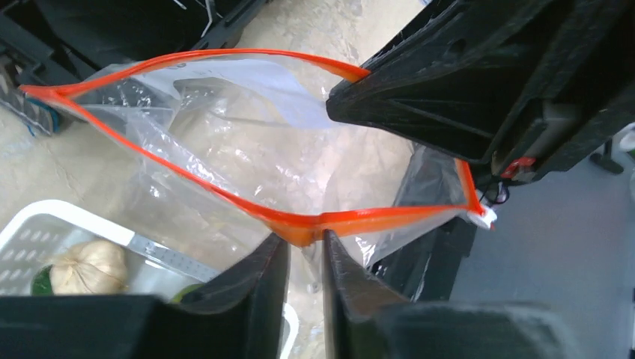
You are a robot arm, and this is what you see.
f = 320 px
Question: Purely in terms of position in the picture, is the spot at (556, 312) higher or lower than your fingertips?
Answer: lower

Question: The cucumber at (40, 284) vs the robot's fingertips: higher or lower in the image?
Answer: lower

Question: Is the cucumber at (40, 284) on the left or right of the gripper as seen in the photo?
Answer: left

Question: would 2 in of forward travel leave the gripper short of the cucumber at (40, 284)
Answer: no

